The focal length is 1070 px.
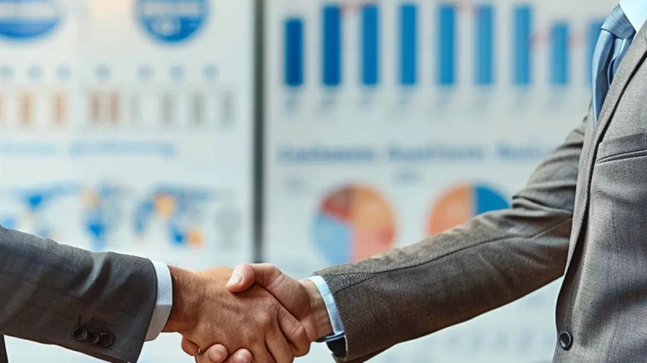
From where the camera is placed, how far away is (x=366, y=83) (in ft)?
16.9

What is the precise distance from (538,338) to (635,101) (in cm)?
359

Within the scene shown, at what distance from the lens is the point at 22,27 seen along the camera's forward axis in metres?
5.07

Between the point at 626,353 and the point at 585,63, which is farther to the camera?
the point at 585,63

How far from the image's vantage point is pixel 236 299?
2104 millimetres

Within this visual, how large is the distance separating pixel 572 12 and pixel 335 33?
1115 millimetres

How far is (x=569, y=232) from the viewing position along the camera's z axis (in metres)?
2.22

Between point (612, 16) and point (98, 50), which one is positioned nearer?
point (612, 16)

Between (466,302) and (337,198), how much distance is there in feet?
9.72

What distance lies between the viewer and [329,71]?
513 centimetres

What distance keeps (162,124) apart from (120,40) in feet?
1.51

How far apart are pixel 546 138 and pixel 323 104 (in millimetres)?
1055

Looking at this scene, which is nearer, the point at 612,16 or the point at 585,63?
the point at 612,16

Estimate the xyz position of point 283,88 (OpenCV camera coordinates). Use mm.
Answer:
(-193, -444, 5115)

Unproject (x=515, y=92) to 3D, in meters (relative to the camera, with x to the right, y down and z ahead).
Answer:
(0.90, -0.42, 5.14)

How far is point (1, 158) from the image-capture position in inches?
197

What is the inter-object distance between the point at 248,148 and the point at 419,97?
848mm

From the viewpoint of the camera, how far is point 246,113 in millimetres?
5104

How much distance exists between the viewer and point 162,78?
5104 mm

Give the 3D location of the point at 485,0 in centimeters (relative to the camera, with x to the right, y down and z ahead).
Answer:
(76, -86, 517)

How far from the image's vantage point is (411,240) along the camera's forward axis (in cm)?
508
